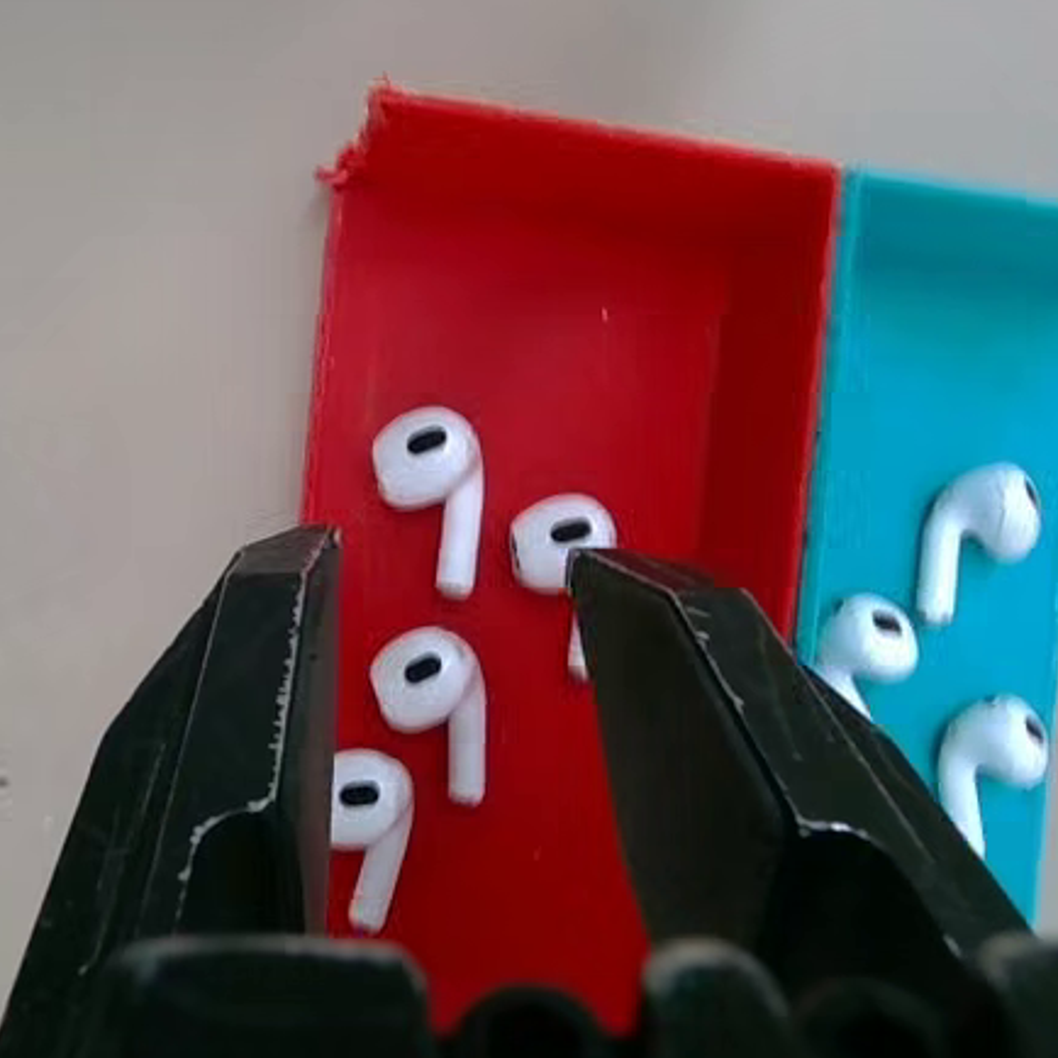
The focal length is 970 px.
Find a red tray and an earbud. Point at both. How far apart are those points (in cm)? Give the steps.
Red tray: at (605, 291), depth ≈ 15.5 cm
Earbud: at (990, 508), depth ≈ 15.4 cm
Gap across the image ≈ 7.1 cm
Depth gap = 15.5 - 15.4 = 0.1 cm
Straight-line distance = √(gap across the image² + depth gap²) = √(7.1² + 0.1²) = 7.1 cm
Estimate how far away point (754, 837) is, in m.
0.06
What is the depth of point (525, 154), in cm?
13.6
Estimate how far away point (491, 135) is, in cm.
13.1
